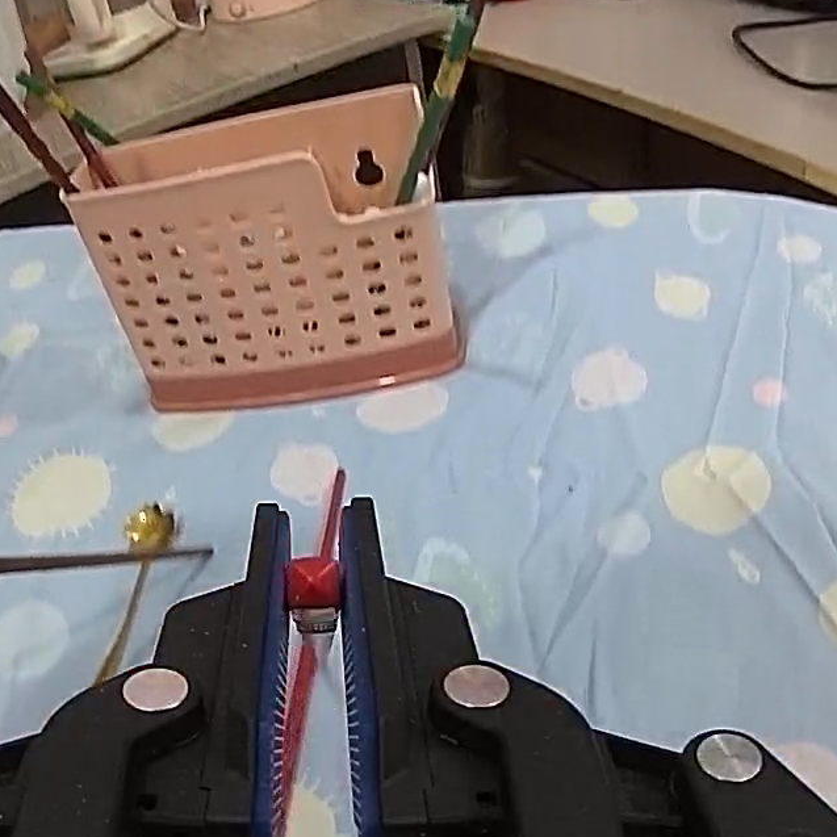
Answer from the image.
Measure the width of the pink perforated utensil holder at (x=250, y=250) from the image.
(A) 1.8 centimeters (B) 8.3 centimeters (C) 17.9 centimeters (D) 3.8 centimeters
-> C
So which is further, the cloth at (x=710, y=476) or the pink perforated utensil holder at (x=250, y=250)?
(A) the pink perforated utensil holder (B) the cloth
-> A
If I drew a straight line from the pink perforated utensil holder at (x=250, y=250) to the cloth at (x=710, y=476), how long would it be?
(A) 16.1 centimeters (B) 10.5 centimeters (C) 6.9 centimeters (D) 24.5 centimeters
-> D
